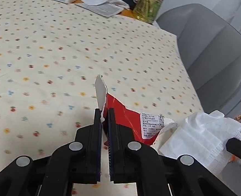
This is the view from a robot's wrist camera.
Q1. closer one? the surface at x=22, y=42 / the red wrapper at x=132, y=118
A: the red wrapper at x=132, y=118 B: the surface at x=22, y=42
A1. A

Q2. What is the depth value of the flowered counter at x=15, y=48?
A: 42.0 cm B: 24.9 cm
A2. B

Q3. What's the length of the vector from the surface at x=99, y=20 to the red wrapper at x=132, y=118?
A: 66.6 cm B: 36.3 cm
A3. B

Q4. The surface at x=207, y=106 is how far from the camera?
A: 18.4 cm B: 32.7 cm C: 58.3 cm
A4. C

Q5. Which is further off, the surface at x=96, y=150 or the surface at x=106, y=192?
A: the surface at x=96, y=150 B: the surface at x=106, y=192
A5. B

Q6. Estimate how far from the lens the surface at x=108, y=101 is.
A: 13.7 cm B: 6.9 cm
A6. A

